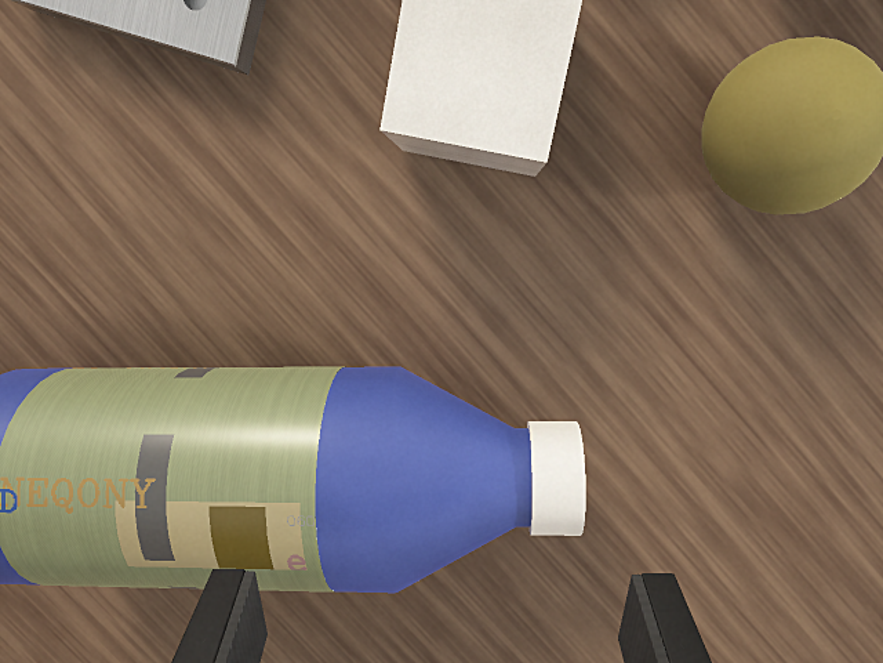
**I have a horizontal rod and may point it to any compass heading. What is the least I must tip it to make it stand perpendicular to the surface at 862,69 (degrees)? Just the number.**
52

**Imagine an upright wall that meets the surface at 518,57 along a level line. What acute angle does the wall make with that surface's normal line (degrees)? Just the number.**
0

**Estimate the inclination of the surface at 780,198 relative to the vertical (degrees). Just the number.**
28

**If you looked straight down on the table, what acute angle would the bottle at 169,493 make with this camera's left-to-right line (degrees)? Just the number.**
1

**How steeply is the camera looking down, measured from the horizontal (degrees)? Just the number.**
80

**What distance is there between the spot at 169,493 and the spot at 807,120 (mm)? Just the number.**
169

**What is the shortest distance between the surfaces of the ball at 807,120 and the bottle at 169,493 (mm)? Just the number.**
71

